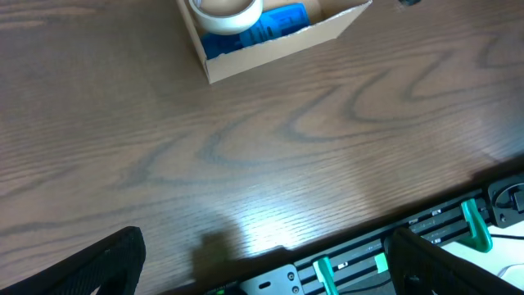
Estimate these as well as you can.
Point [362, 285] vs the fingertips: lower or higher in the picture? lower
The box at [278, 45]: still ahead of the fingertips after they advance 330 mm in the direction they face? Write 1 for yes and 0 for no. 0
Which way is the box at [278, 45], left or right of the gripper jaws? right
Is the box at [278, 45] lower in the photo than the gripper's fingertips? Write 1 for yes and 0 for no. 0
